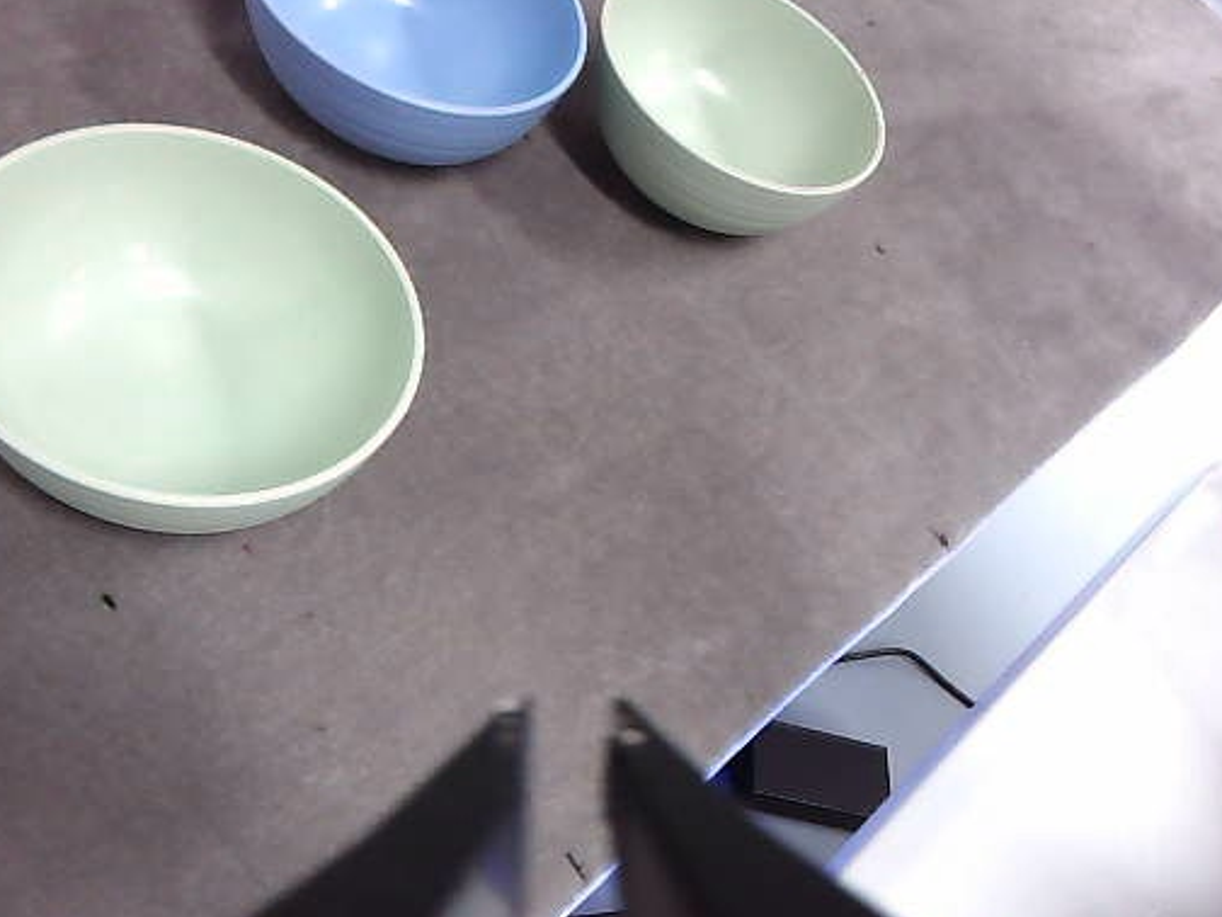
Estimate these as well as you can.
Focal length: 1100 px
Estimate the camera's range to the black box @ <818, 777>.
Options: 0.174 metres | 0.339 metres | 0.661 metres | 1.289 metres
1.289 metres
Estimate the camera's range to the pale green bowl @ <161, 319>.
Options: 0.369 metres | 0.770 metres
0.369 metres
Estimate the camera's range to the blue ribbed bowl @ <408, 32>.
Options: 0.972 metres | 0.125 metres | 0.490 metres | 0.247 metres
0.490 metres
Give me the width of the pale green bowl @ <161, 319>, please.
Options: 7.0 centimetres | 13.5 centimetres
13.5 centimetres
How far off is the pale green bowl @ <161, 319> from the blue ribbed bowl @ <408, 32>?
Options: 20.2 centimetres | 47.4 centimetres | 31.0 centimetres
20.2 centimetres
